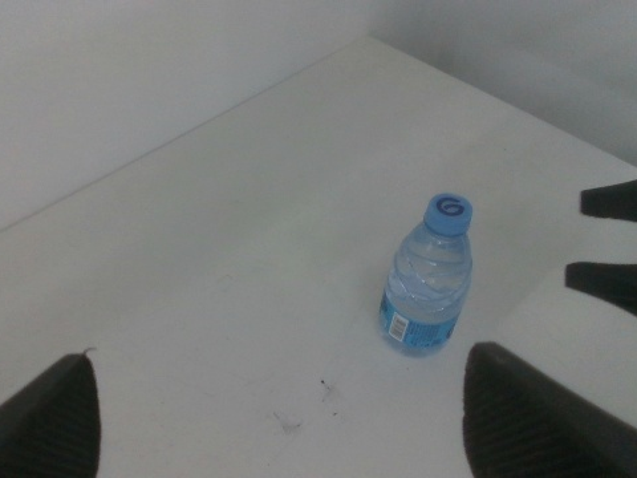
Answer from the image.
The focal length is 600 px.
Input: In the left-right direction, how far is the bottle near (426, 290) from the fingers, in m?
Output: 0.123m to the right
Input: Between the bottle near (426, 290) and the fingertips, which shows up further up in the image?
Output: the bottle near (426, 290)
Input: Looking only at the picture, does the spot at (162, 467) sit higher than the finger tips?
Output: no
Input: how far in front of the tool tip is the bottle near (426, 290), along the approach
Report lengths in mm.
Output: ~309mm
